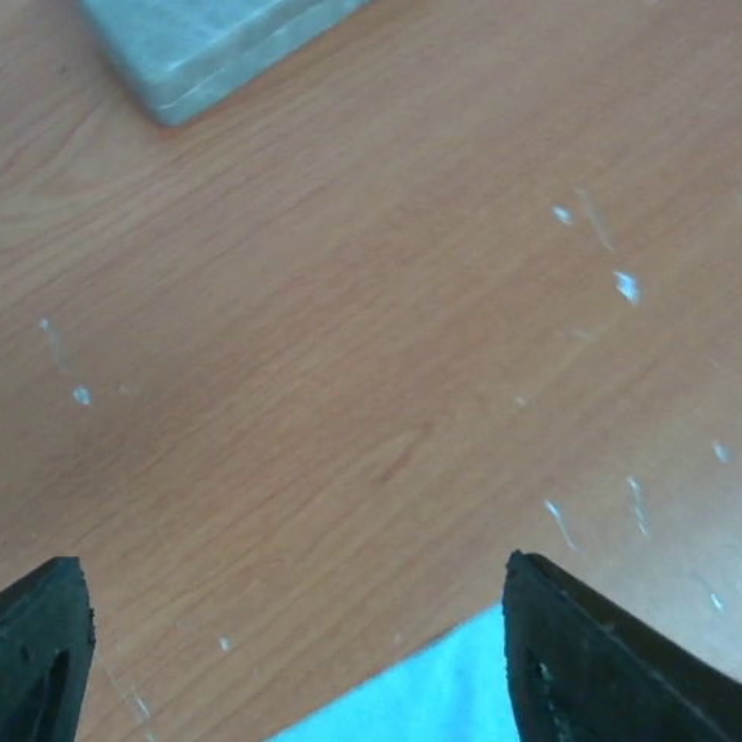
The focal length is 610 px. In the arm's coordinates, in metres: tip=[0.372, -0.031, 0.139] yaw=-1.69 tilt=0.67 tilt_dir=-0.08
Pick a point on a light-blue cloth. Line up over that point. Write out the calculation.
Light-blue cloth: at (442, 694)
Spot straight below the gripper: (305, 552)
Offset right in the picture ≈ 0.047 m
Offset up in the picture ≈ -0.049 m
Picture right, in the arm's axes = (cos(yaw), sin(yaw)) = (cos(-1.69), sin(-1.69)) = (-0.119, -0.993)
Picture up, in the arm's axes = (-sin(yaw), cos(yaw)) = (0.993, -0.119)
Move = offset right × picture right + offset up × picture up = 0.047 × (-0.119, -0.993) + (-0.049) × (0.993, -0.119) = (-0.054, -0.041) m
New position = tip + move = (0.372, -0.031) + (-0.054, -0.041) = (0.318, -0.072) m
Length of the move = √((-0.054)² + (-0.041)²) = 0.068 m
Lined up before the move (within 0.02 m)? 0.068 ≥ 0.02, so no
